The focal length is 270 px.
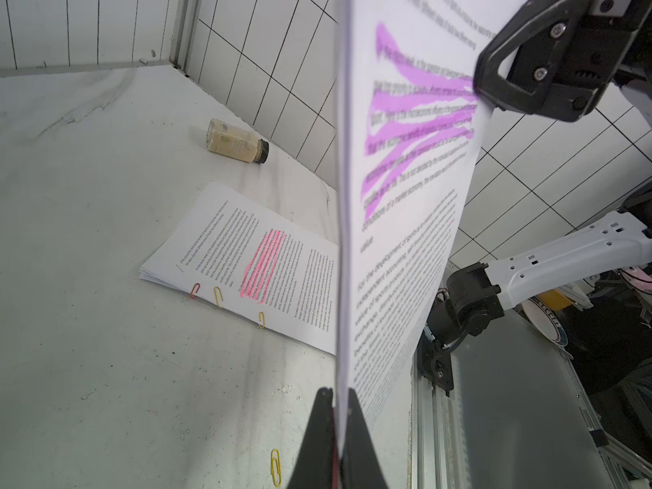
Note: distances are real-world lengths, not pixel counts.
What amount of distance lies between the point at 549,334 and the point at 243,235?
0.861m

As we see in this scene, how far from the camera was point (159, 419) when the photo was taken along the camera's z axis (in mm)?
244

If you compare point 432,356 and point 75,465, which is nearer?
point 75,465

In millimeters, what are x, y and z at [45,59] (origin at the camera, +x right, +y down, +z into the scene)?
(-433, -267, 437)

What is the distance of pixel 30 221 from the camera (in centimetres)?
28.7

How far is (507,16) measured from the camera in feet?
0.457

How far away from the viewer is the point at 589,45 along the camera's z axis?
0.521ft

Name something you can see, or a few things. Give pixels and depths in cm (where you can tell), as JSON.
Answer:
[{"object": "pink-banded document", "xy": [266, 271], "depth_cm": 40.6}, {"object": "spice jar", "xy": [238, 141], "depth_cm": 51.2}, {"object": "purple highlighter band", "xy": [394, 178]}]

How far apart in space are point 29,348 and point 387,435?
1.225 ft

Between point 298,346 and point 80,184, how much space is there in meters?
0.325

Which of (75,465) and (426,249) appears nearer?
(426,249)

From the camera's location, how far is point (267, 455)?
268mm

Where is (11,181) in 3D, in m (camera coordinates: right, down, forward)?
(-0.333, -0.063, 0.300)

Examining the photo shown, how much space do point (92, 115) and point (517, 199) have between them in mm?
824

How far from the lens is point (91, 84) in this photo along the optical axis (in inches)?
17.90

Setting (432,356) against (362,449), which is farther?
(432,356)

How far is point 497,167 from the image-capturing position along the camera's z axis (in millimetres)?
607

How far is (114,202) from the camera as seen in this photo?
0.347 meters
